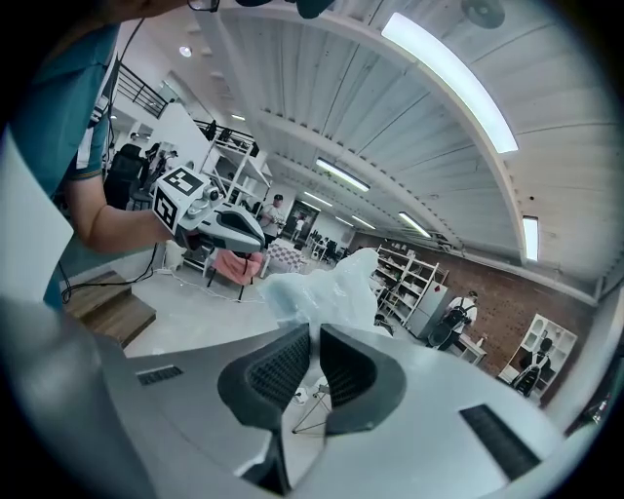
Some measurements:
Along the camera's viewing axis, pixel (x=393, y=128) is 165 centimetres out.
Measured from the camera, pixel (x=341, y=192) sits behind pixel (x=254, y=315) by 343 centimetres.
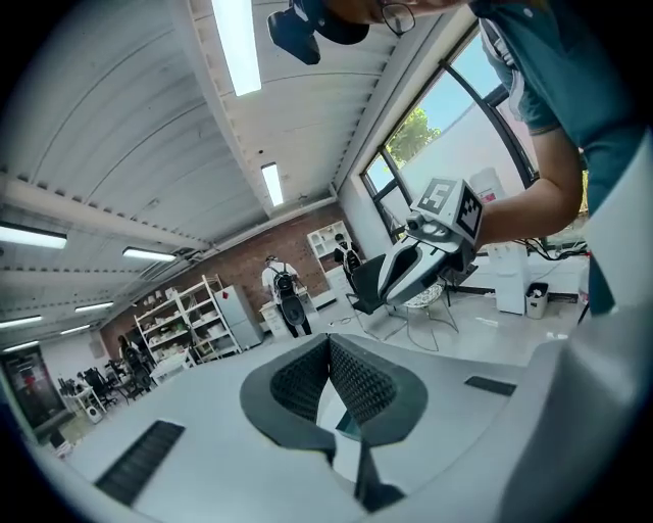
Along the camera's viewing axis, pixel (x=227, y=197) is 276 centimetres out.
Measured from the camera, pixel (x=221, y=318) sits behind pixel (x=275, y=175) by 117 centimetres.
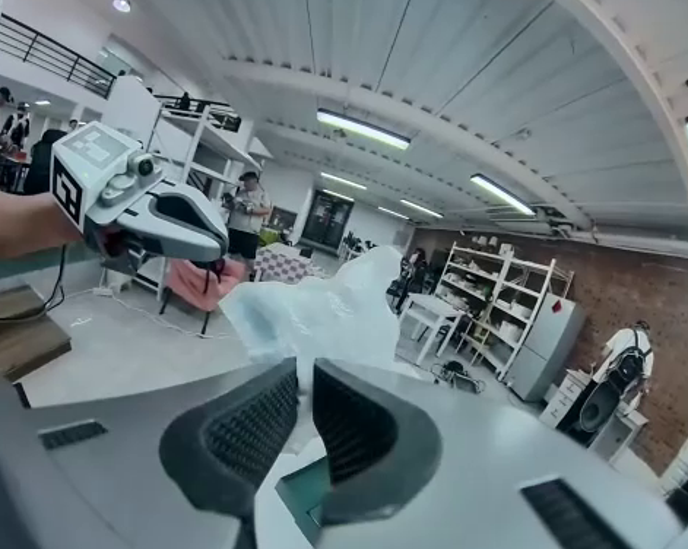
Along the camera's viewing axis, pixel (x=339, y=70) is 211 centimetres out.
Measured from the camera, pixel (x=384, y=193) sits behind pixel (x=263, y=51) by 425 centimetres.
